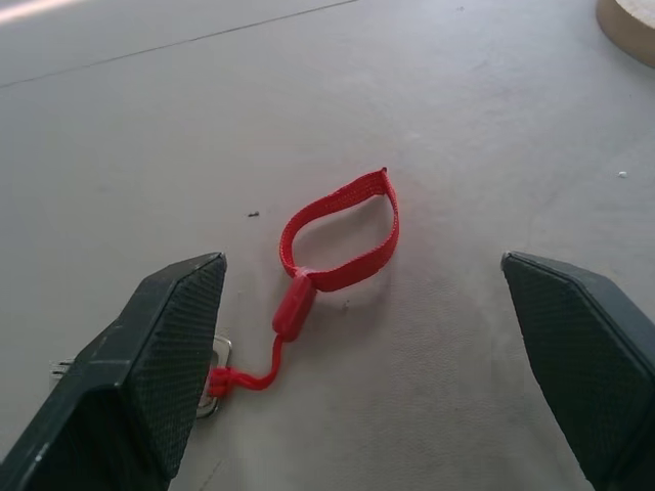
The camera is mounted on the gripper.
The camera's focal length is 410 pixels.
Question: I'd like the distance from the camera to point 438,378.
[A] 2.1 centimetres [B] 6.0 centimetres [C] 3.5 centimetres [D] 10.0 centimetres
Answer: [D] 10.0 centimetres

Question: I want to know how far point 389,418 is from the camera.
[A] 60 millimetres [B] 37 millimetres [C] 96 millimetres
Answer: [C] 96 millimetres

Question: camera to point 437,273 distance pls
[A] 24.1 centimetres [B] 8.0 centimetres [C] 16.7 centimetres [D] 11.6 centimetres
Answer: [D] 11.6 centimetres

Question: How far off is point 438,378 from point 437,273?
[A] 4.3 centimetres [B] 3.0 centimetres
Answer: [B] 3.0 centimetres

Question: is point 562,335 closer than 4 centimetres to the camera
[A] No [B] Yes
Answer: [A] No

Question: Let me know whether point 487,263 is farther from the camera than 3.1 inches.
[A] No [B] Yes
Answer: [B] Yes

